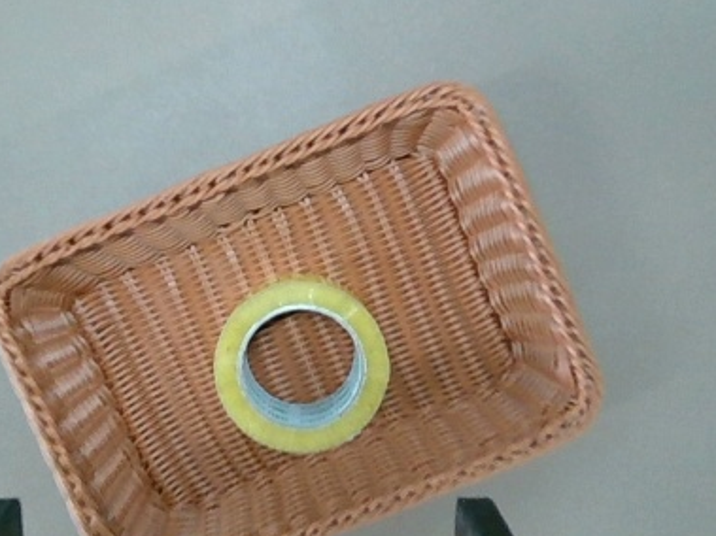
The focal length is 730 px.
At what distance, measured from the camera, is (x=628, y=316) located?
1.768ft

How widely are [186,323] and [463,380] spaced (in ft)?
0.656

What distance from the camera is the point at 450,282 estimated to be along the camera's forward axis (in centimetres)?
52.4

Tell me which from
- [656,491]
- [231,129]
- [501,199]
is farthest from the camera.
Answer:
[656,491]

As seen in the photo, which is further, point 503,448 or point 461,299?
point 461,299

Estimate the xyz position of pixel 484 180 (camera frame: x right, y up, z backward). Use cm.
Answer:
(8.0, 5.7, -47.8)

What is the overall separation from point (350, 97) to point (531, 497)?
314 mm

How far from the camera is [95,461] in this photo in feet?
1.563

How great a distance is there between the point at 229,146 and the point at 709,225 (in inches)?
13.46

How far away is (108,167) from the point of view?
0.496m

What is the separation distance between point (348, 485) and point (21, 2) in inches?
15.68

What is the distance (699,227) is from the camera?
53.7 centimetres

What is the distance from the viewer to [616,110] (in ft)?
1.719

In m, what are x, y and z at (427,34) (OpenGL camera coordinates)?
(0.048, 0.162, -0.507)

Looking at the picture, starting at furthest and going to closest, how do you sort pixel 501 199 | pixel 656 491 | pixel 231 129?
pixel 656 491 > pixel 231 129 > pixel 501 199

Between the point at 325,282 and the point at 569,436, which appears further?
the point at 325,282

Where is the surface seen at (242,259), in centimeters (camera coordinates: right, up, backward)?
(-8.1, 0.6, -50.8)

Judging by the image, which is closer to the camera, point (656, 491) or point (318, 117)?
point (318, 117)

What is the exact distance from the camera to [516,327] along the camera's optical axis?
515mm

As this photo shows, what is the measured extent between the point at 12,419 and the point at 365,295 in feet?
0.879

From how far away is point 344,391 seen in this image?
19.65 inches

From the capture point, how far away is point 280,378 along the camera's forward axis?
0.519 metres

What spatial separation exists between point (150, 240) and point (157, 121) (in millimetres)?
87
